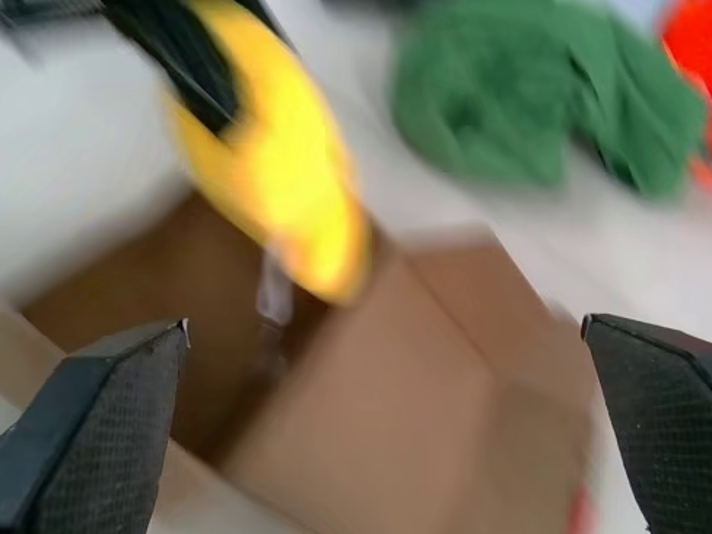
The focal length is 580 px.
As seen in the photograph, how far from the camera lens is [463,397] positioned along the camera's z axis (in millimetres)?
277

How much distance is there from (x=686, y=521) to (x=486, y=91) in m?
0.400

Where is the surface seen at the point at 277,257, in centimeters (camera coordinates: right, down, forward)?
(-2.8, -0.3, 20.5)

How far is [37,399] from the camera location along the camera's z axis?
0.068m

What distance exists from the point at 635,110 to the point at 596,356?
0.446 meters

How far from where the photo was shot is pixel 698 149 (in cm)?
46.6

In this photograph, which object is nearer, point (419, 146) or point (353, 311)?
point (353, 311)

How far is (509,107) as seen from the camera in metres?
0.432

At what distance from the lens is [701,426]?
0.068 m

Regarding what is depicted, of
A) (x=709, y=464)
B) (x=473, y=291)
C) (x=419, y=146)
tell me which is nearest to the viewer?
(x=709, y=464)

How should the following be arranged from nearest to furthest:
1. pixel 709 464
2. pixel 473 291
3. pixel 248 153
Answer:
pixel 709 464 < pixel 248 153 < pixel 473 291

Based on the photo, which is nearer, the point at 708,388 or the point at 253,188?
the point at 708,388

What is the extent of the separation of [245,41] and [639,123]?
0.398 meters

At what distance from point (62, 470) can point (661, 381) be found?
75 mm

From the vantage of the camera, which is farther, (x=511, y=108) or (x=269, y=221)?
(x=511, y=108)

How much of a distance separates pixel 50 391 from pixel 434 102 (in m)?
0.379

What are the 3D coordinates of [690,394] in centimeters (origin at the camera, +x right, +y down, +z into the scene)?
(4.2, 1.6, 7.0)

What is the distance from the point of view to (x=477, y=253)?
26.3 centimetres

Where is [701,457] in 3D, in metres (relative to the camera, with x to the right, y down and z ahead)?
(0.042, 0.023, 0.068)

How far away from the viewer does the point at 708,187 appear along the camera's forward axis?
51.2cm

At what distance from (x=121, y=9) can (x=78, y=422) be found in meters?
0.160

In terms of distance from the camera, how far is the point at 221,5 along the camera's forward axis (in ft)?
0.640

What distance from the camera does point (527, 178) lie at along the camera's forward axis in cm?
41.5
